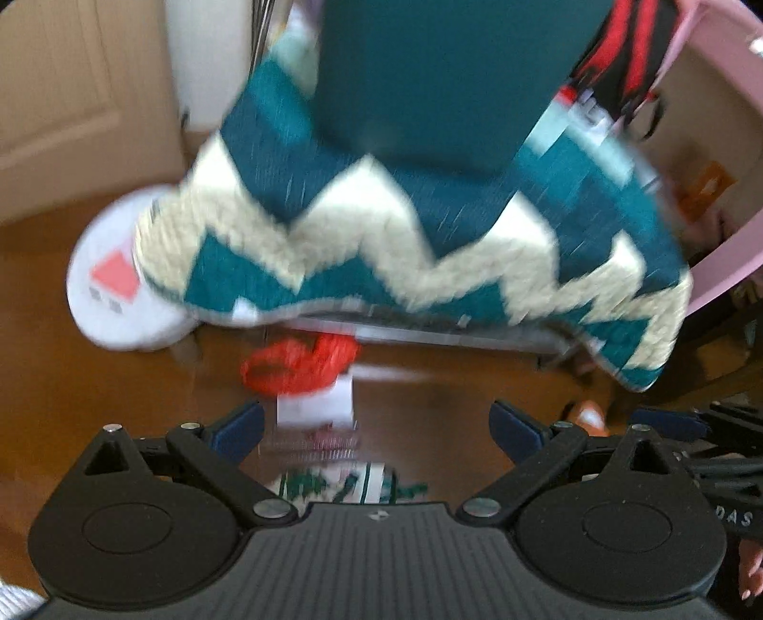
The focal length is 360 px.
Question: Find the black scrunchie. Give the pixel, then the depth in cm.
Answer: There isn't a black scrunchie in this view.

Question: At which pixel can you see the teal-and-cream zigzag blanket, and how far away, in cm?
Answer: (429, 238), 31 centimeters

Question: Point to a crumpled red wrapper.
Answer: (298, 365)

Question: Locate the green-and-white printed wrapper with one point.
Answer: (344, 482)

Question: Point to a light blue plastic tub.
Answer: I can't tell, because I don't see any light blue plastic tub.

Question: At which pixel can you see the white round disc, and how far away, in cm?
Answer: (119, 282), 42 centimeters

